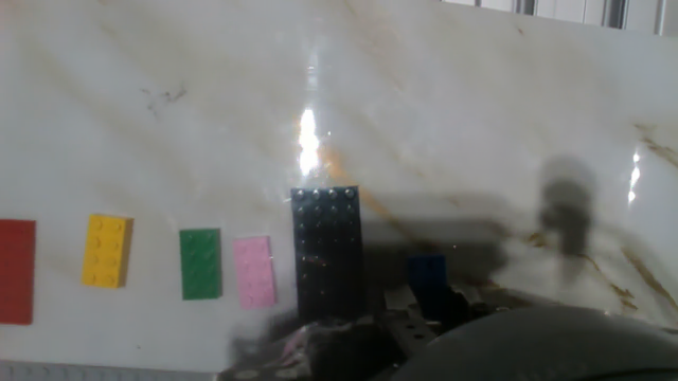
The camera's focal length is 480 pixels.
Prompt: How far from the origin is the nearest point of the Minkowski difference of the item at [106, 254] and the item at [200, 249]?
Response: around 22 mm

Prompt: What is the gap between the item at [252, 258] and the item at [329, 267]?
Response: around 10 mm

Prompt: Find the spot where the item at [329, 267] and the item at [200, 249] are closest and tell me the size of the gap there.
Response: around 33 mm

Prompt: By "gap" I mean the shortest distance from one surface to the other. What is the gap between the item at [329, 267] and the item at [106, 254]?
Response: around 72 mm

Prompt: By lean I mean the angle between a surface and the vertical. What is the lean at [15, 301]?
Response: around 88 deg

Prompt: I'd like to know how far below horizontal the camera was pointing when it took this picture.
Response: around 87 deg

